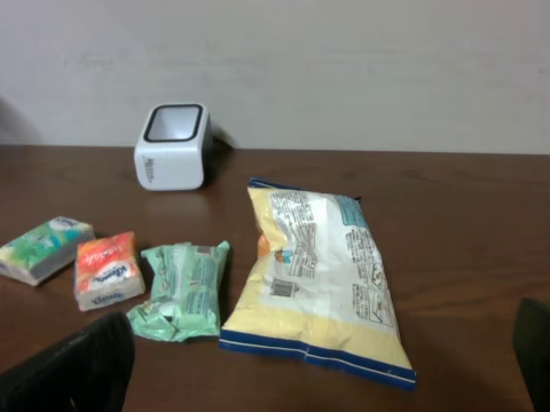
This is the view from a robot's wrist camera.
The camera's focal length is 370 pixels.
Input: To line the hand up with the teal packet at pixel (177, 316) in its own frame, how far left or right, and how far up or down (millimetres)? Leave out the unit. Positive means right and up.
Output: (-104, -119)
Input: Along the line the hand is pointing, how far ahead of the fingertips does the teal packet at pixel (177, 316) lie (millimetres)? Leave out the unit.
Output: 144
